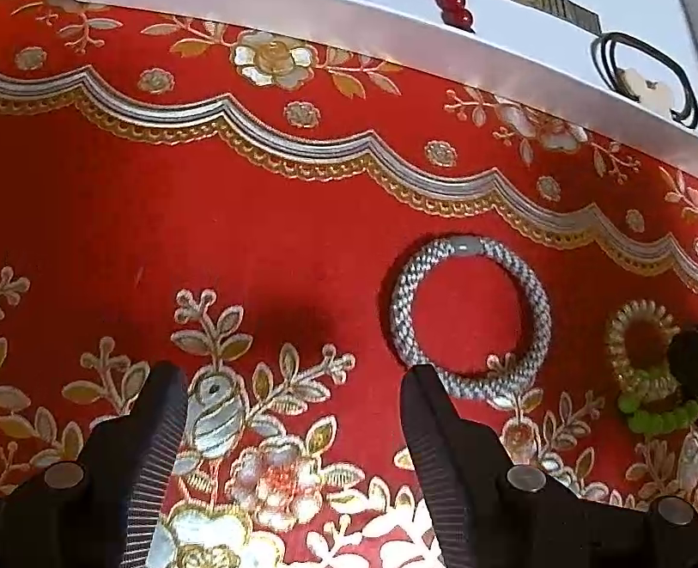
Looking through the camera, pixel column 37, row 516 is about 2.6 inches away.
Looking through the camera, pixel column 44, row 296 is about 5.5 inches away.
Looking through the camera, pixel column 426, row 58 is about 7.1 inches away.
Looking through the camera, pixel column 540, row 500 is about 3.0 inches away.
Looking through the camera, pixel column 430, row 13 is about 7.7 inches away.
